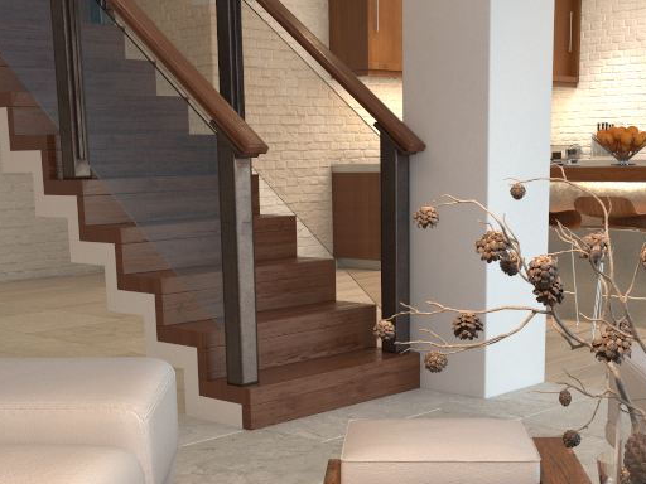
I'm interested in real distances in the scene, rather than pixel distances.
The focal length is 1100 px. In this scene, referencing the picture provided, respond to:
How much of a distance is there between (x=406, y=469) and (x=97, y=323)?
5.01 metres

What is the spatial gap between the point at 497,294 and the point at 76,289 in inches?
198

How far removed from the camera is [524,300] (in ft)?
15.4

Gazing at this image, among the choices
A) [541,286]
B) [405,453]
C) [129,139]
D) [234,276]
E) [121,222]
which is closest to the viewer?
[541,286]

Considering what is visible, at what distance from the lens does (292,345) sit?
4.56m

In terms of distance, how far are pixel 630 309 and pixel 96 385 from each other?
4503mm

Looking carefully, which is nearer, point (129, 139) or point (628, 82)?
point (129, 139)

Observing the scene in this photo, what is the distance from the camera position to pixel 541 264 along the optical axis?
53.9 inches

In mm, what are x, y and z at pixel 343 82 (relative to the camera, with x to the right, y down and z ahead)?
(89, -666, 4845)

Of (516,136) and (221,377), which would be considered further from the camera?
(516,136)

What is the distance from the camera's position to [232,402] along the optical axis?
163 inches

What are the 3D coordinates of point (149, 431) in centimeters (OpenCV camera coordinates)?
(-38, 42, 241)

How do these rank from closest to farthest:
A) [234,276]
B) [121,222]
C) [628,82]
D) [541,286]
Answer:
[541,286]
[234,276]
[121,222]
[628,82]

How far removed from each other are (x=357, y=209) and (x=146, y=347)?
44.0 inches

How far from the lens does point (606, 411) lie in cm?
427

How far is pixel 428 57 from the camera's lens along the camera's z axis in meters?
4.65

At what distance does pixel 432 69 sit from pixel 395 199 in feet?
1.77

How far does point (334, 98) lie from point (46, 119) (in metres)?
1.32

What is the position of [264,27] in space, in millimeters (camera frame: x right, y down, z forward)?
(-266, -962, 5230)

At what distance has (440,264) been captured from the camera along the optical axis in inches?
184

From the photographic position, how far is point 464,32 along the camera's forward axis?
178 inches

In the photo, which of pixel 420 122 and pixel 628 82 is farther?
pixel 628 82

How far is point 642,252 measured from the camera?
4.55ft
